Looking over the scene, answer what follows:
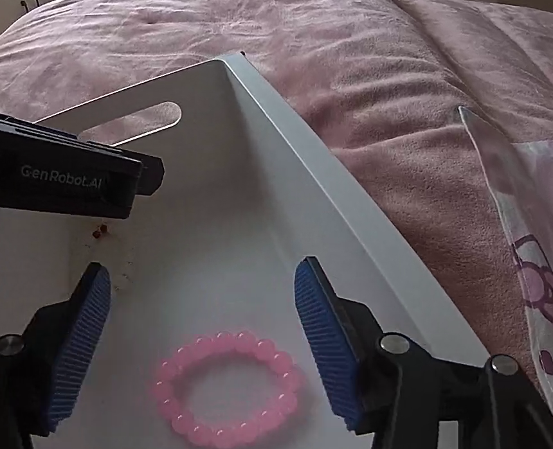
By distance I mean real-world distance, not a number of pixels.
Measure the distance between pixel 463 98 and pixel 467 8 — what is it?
0.528 m

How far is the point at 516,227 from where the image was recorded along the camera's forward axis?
0.723 feet

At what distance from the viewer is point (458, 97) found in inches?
12.28

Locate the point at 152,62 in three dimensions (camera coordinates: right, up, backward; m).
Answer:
(-0.158, 0.209, -0.462)

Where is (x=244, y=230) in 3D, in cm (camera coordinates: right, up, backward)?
(-2.2, -0.5, -27.8)

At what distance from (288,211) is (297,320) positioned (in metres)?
0.064

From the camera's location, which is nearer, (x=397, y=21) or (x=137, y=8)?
(x=397, y=21)

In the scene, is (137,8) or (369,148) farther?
(137,8)

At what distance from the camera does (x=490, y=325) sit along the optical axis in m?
0.184

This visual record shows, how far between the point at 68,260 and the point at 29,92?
1.005 feet

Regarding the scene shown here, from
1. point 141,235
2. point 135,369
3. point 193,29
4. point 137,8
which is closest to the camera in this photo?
point 135,369

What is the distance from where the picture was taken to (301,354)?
212 mm

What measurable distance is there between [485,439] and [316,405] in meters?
0.140

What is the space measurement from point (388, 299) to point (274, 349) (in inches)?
4.25

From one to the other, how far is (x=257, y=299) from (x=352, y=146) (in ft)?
0.457

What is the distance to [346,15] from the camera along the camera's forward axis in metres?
0.438

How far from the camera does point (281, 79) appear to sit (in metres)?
0.381

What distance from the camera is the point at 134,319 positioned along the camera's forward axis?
23.6 cm

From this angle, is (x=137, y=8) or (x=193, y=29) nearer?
(x=193, y=29)

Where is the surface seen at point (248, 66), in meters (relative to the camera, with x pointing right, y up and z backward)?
(-0.016, 0.101, -0.238)

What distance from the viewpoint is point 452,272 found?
20.7 cm

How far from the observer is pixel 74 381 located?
0.081m

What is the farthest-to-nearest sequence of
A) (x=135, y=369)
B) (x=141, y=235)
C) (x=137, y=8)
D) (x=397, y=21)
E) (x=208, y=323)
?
(x=137, y=8) > (x=397, y=21) > (x=141, y=235) > (x=208, y=323) > (x=135, y=369)
